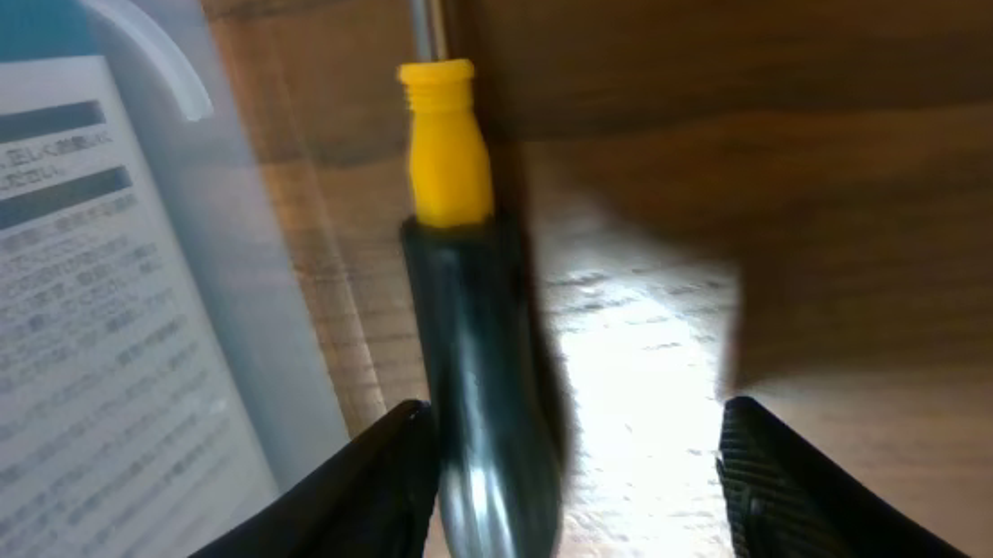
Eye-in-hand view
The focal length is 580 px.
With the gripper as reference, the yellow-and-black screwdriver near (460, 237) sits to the left.
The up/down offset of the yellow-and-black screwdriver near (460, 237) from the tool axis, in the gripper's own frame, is 0.034 m up.
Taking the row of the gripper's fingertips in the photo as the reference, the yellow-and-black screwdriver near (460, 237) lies above it.
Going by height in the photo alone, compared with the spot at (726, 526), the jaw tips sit higher.
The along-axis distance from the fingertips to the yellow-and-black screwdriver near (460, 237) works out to 0.007 m.
